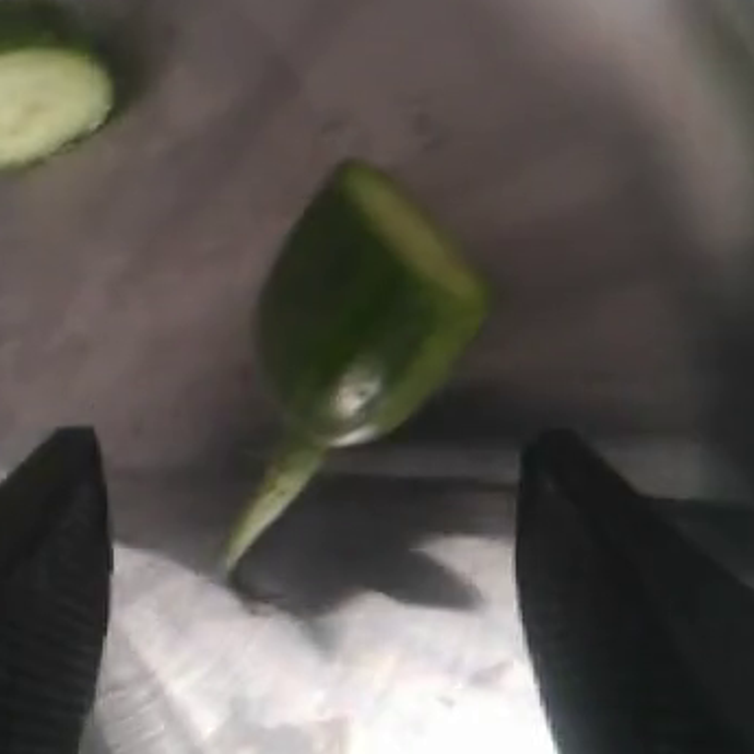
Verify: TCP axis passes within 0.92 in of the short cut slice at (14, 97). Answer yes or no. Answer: No.
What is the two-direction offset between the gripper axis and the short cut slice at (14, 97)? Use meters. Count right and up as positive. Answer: (-0.039, 0.037)
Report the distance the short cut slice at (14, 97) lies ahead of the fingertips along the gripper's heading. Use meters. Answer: 0.038
